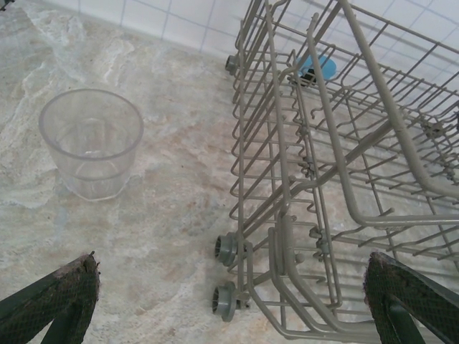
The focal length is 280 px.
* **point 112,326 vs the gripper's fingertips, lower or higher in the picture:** lower
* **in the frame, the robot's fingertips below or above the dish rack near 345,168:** below
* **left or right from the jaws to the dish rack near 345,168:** right
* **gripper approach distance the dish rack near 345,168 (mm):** 64
